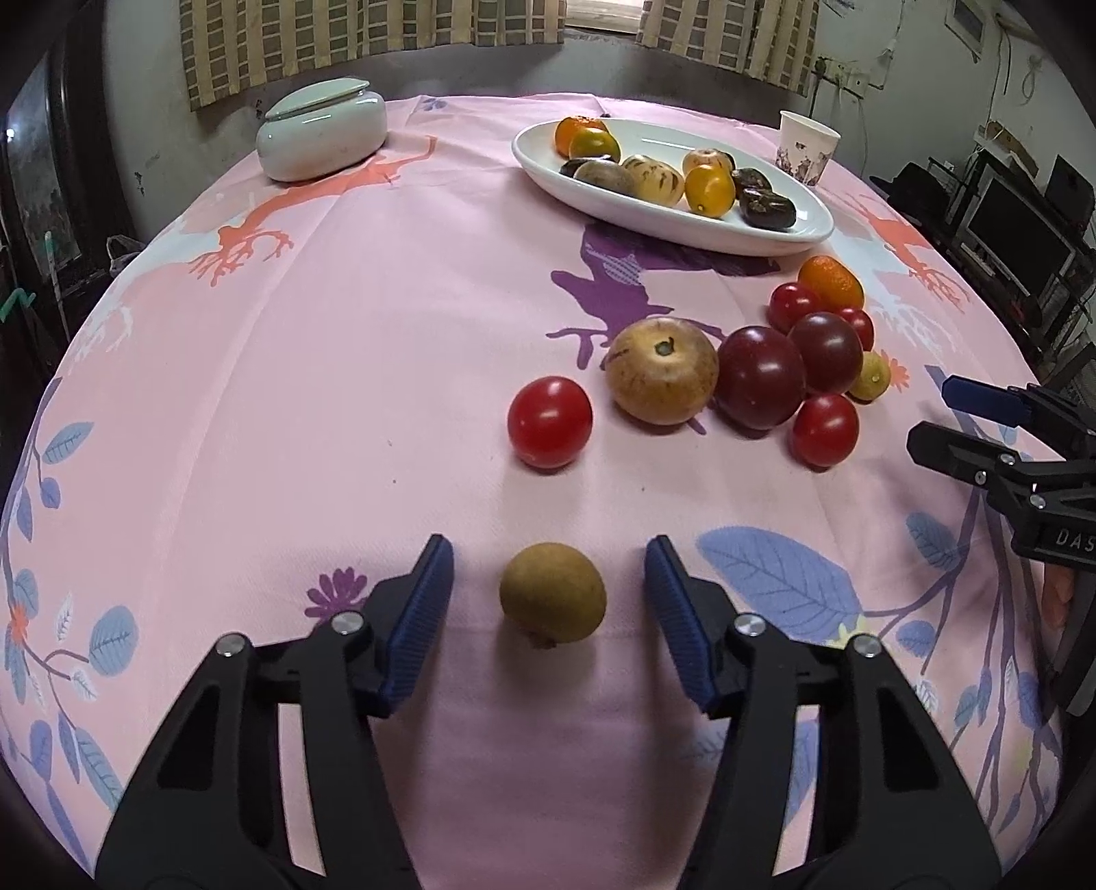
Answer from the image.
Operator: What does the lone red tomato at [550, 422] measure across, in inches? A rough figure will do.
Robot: 1
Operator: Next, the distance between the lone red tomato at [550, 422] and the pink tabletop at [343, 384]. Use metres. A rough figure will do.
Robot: 0.09
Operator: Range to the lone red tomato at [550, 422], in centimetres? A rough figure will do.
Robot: 13
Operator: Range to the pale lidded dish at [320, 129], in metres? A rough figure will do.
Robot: 0.26
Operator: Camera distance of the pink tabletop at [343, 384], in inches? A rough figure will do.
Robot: 6
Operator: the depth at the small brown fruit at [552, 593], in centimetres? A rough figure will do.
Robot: 10
